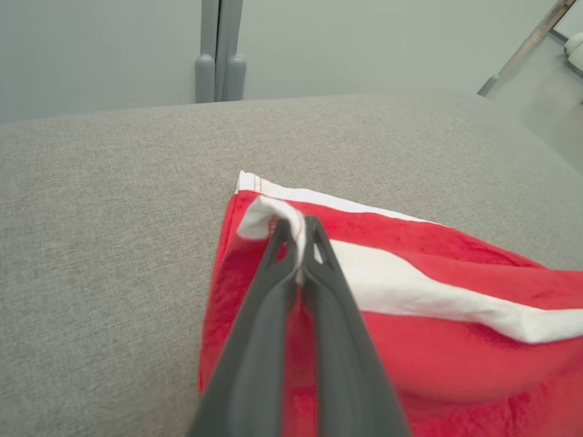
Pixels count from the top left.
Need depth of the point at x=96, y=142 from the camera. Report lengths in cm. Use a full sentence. The point at x=96, y=142 sits 23.8 cm from the camera.
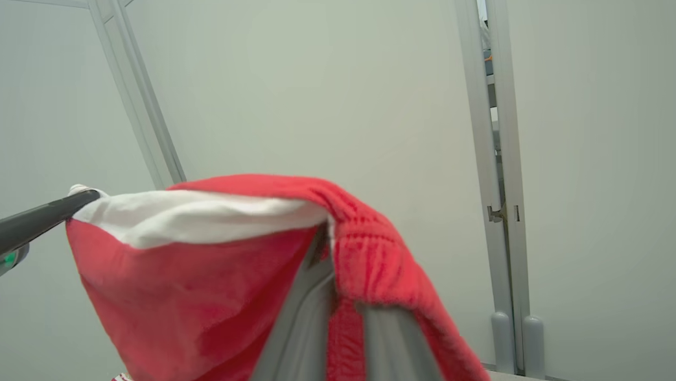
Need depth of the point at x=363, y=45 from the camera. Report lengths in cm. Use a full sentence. The point at x=363, y=45 sits 70.9 cm from the camera.
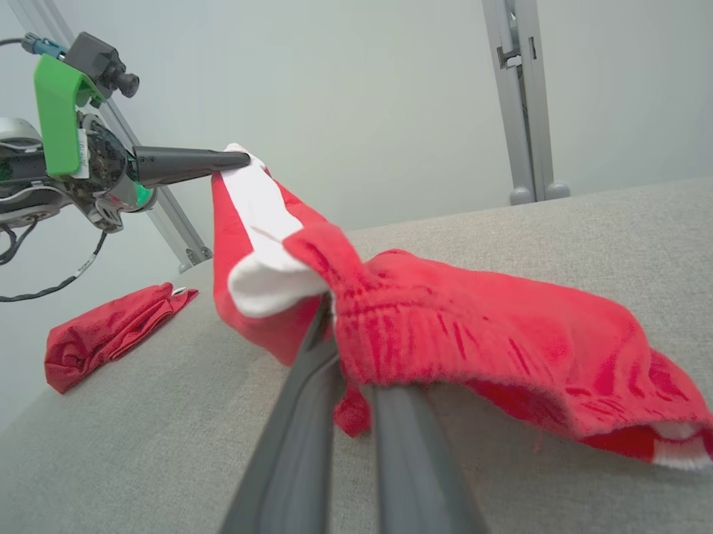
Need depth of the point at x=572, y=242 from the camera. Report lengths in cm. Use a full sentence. The point at x=572, y=242 sits 33.2 cm from the camera.
